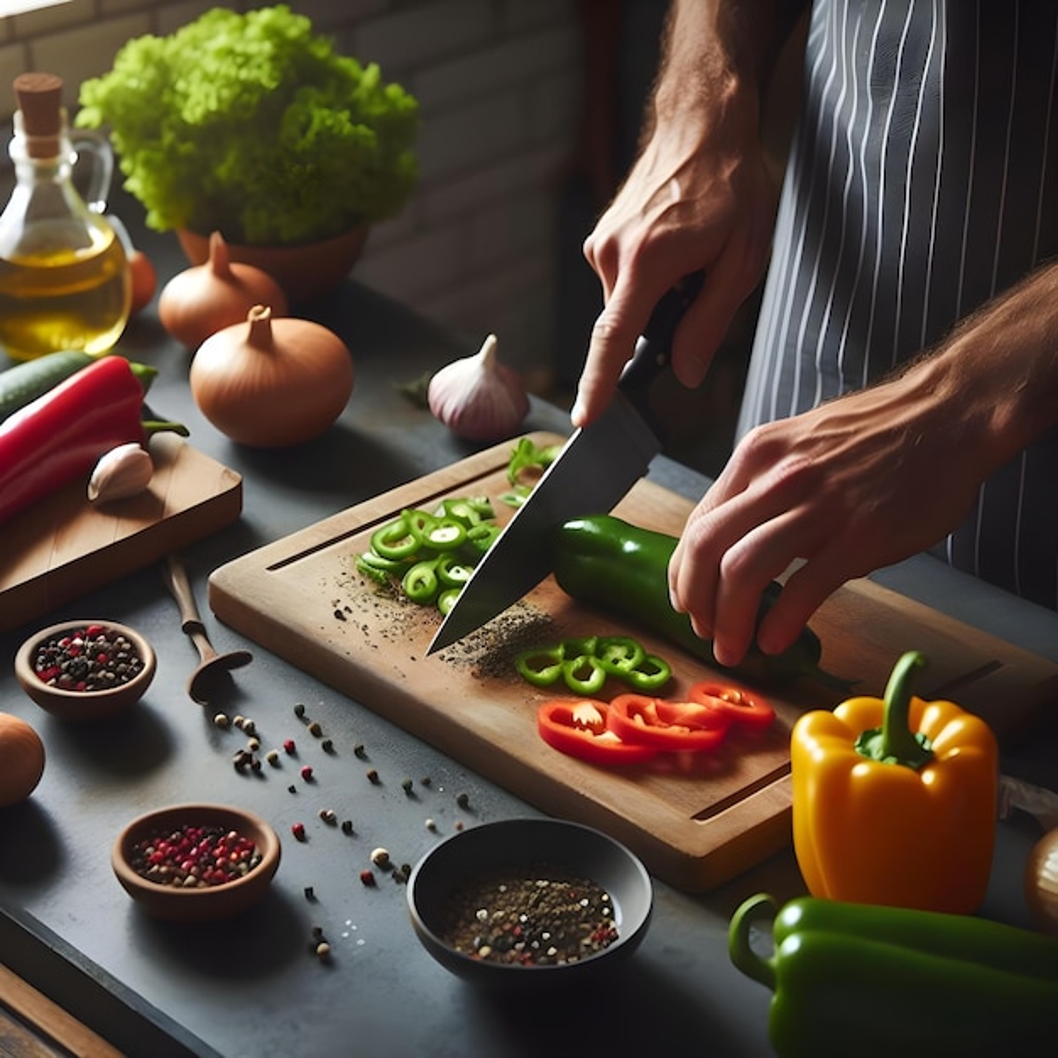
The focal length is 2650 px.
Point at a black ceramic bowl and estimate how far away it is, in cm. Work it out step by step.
Location: (528, 867)
Edges: (408, 901), (653, 893)
Size in pixels = sqrt((653 - 408)^2 + (901 - 893)^2) = 245 px
Actual size: about 11.2 cm
Depth = focal length * actual size / size in pixels = 2650 * 11.2 / 245 = 121.1 cm
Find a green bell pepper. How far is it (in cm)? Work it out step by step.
Location: (646, 602)
Edges: (558, 538), (845, 690)
Size in pixels = sqrt((845 - 558)^2 + (690 - 538)^2) = 325 px
Actual size: about 17.5 cm
Depth = focal length * actual size / size in pixels = 2650 * 17.5 / 325 = 142.7 cm
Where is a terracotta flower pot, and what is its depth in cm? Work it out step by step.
Location: (291, 261)
Edges: (185, 252), (354, 264)
Size in pixels = sqrt((354 - 185)^2 + (264 - 252)^2) = 169 px
Actual size: about 11.5 cm
Depth = focal length * actual size / size in pixels = 2650 * 11.5 / 169 = 180.3 cm
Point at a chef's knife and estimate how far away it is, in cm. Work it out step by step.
Location: (575, 479)
Edges: (433, 651), (700, 272)
Size in pixels = sqrt((700 - 433)^2 + (651 - 272)^2) = 464 px
Actual size: about 25.6 cm
Depth = focal length * actual size / size in pixels = 2650 * 25.6 / 464 = 146.2 cm
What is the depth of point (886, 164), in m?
1.525
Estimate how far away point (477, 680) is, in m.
1.375
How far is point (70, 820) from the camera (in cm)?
128.4
